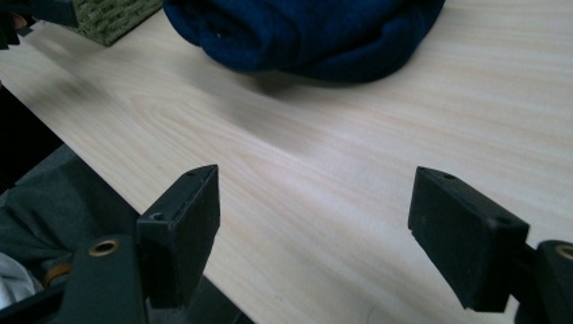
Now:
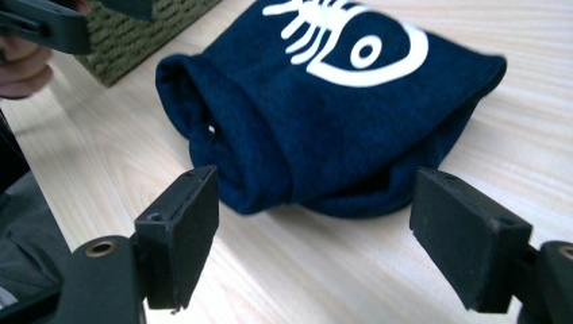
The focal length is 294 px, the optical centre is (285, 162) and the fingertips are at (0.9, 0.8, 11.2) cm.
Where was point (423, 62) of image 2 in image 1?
out of view
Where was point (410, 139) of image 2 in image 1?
[397, 1]
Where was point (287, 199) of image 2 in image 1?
[295, 51]
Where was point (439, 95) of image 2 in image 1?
out of view
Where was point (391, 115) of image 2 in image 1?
out of view
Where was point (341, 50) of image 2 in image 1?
out of view
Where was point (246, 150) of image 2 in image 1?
[257, 14]
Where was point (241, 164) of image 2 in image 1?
[253, 25]
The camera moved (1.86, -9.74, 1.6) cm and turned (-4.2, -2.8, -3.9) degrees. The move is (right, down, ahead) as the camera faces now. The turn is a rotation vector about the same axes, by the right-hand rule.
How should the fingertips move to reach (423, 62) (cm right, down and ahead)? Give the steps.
In image 1: out of view, so can't triangulate
Depth ≈ 16.2 cm
Right of the camera = (x - centre x) * depth / focal length = (423 - 285) * 16.2 / 294 = 7.6 cm
Down from the camera = (y - centre y) * depth / focal length = (62 - 162) * 16.2 / 294 = -5.5 cm
Offset = (right, down, depth) - fingertips = (7.6, -5.5, 16.2) - (0.9, 0.8, 11.2) = (6.7, -6.3, 5.0) cm
If I closed now, would that point be between the fingertips? no
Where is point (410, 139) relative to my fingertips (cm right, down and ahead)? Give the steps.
In image 1: (397, 1)
Lens distortion: small
Corrected for the turn = (397, 1) rotated by (4.2, 2.8, 3.9) degrees = (431, -23)
Shift in y = -23 - 139 = -162 px
Pixels from centre = -23 - 162 = -185 px
Depth = (focal length * move down - pixels from centre * move ahead) / shift = (294 * (-9.74) - (-185) * 1.6) / (-162) = (-2863.56 - (-296)) / (-162) = -2567.56 / (-162) = 15.8 cm
Right of the camera = (x - centre x) * depth / focal length = (410 - 285) * 15.8 / 294 = 6.7 cm
Down from the camera = (y - centre y) * depth / focal length = (139 - 162) * 15.8 / 294 = -1.2 cm
Offset = (right, down, depth) - fingertips = (6.7, -1.2, 15.8) - (0.9, 0.8, 11.2) = (5.8, -2.0, 4.6) cm
If I closed now, would that point be between the fingertips? no
